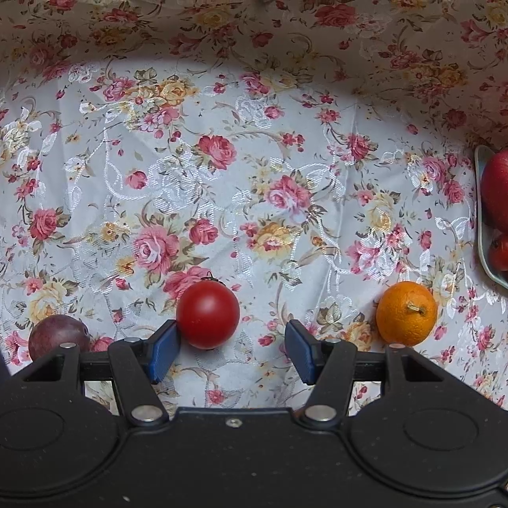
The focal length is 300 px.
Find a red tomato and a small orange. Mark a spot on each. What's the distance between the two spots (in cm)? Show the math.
Red tomato: pixel (207, 313), depth ≈ 13.3 cm
Small orange: pixel (406, 309), depth ≈ 15.1 cm
Gap in the image plane ≈ 11.4 cm
Depth gap = 15.1 - 13.3 = 1.8 cm
Straight-line distance = √(gap in the image plane² + depth gap²) = √(11.4² + 1.8²) = 11.5 cm
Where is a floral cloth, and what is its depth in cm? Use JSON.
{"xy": [108, 154], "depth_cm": 17.6}
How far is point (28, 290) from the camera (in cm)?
15.6
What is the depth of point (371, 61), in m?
0.184
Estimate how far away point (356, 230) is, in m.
0.187
